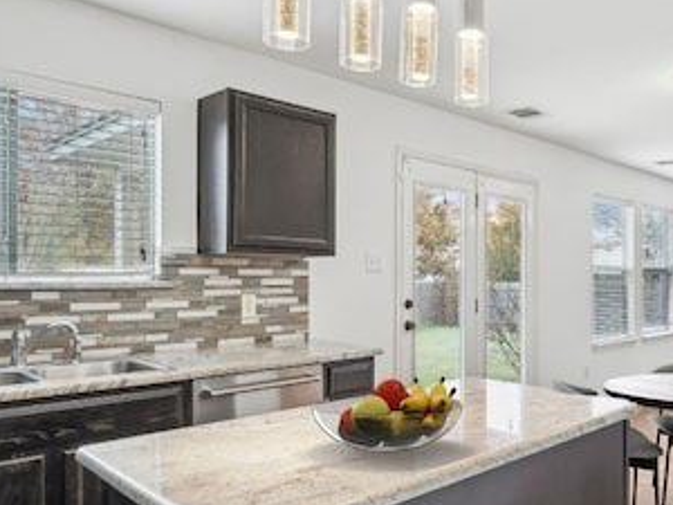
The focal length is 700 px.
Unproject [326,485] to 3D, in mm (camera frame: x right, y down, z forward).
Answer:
(-13, 453, 1358)

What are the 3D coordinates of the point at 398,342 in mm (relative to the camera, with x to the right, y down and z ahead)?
(421, 589, 4537)

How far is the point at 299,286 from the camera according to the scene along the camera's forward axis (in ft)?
13.4

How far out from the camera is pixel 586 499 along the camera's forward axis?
5.98ft

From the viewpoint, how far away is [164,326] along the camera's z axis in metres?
3.59

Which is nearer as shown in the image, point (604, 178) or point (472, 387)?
point (472, 387)

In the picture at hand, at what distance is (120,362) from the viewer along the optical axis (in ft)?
11.0

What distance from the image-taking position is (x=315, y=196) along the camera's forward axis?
3.73 m

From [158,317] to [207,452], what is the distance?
198cm

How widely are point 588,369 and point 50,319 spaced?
4.65 m

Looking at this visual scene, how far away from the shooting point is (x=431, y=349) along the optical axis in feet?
15.6

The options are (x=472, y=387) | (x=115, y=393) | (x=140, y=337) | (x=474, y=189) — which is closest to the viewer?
(x=472, y=387)

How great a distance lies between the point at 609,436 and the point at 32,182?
8.59 feet

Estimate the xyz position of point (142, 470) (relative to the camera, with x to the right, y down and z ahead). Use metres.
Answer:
(-0.39, 0.46, 1.54)

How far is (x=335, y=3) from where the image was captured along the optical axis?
326 centimetres

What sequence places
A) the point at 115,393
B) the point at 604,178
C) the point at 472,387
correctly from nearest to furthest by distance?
the point at 472,387 < the point at 115,393 < the point at 604,178

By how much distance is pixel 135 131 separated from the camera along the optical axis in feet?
11.9

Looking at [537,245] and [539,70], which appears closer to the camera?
[539,70]

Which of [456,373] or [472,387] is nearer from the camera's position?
[472,387]

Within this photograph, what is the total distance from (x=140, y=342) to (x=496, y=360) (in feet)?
9.23

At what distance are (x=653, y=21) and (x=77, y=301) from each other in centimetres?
294

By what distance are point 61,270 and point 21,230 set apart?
226 millimetres

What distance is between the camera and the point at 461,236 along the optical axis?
5.02 meters
